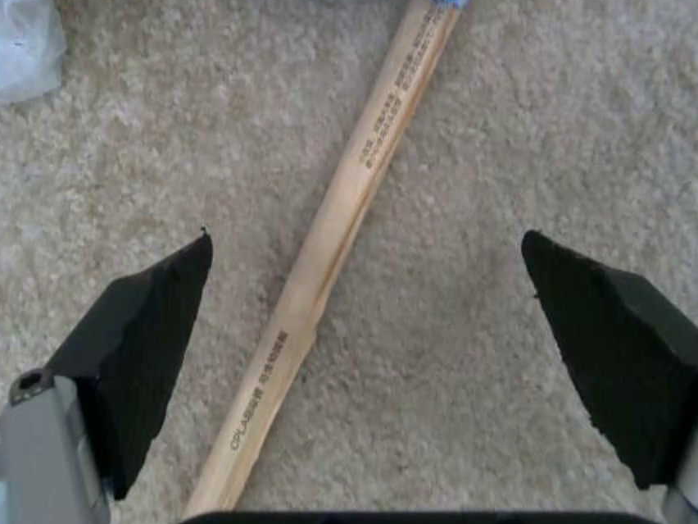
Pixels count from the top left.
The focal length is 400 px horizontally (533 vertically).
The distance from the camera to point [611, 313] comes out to 0.091 m.
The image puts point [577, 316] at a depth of 0.102 m.
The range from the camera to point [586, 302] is 0.099 m.
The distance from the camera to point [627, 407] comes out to 0.087 m.
